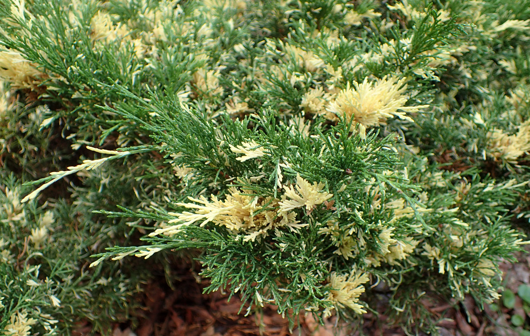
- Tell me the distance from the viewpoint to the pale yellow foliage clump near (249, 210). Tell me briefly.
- The pale yellow foliage clump near (249, 210) sits about 0.31m away.
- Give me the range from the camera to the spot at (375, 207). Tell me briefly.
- The spot at (375, 207) sits about 0.33m away.
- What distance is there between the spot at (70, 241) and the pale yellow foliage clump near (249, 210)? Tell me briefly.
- Straight line: 0.22m.
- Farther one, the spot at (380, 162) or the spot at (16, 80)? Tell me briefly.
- My answer is the spot at (16, 80).
